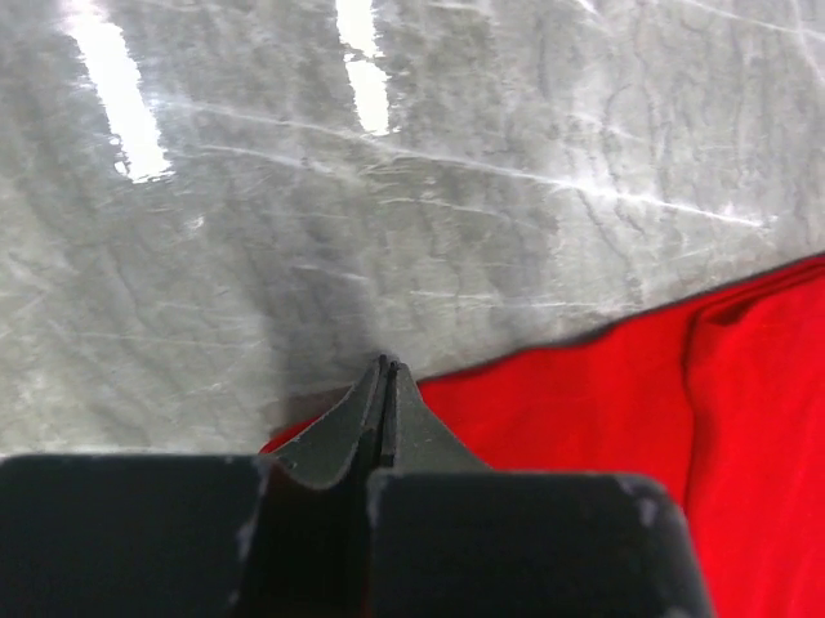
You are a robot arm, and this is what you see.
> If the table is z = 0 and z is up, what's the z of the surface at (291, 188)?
The surface at (291, 188) is 0.0 cm above the table.
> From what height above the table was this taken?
The lens's height over the table is 13.0 cm.
